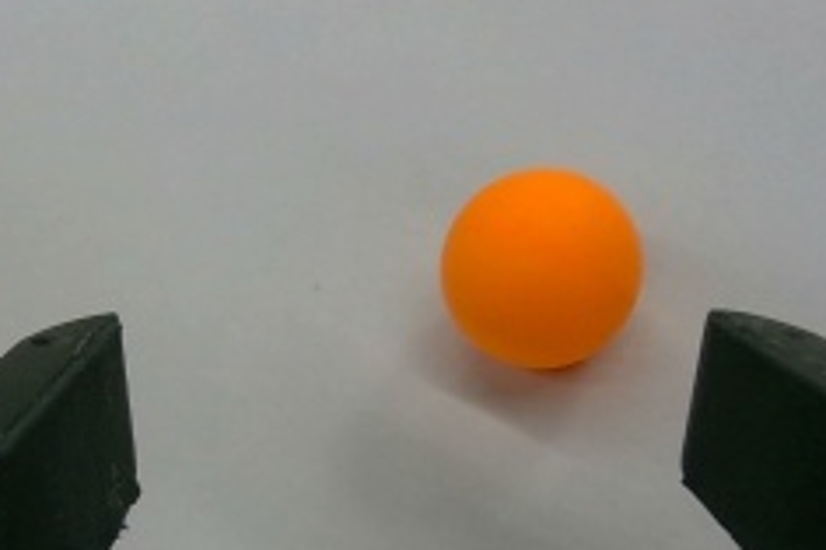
(1) Jaw opening for the ball?
Solution: ~3.9 cm.
(2) Give the depth of the ball relative to the camera.
Solution: ~14.5 cm.
